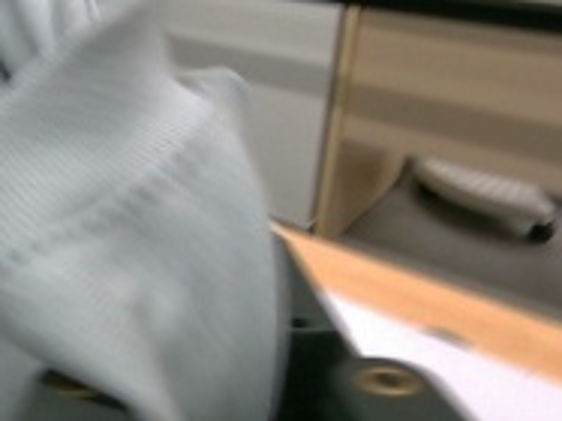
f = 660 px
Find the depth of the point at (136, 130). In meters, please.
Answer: About 0.080 m
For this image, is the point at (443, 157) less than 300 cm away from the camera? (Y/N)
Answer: Y
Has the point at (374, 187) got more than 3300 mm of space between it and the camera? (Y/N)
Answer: N
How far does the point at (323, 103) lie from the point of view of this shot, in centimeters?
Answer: About 149.6 cm
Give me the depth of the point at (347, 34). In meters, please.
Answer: About 1.428 m
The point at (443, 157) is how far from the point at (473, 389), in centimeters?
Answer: About 110.7 cm
